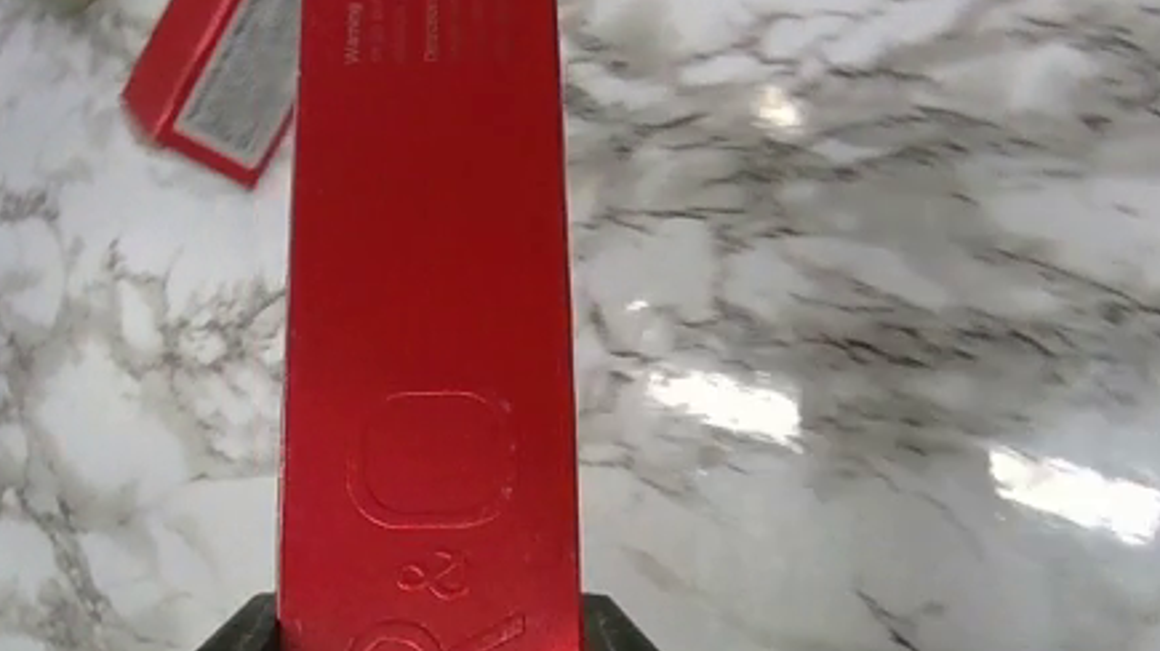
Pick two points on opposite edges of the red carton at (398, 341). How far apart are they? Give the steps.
Real size ≈ 3.9 cm
Edge pixels: (289, 341), (569, 341)
Size in pixels = 569 − 289 = 280 px
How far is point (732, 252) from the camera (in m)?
0.275
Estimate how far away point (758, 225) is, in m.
0.271
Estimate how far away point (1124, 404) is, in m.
0.211
